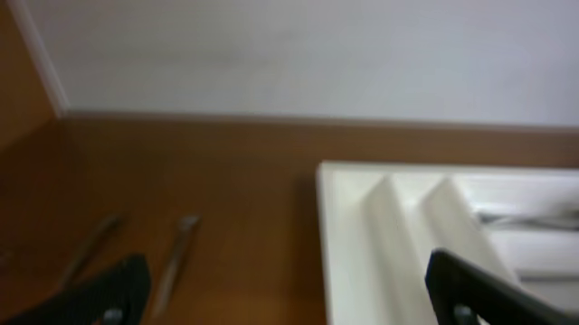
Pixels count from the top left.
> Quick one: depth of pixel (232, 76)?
606 mm
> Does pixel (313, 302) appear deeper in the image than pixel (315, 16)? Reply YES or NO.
NO
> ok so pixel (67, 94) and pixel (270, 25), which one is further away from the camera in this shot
pixel (67, 94)
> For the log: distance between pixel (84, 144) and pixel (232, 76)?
311 mm
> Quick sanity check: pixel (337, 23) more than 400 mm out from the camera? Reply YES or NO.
YES
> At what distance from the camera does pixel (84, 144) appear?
547 mm
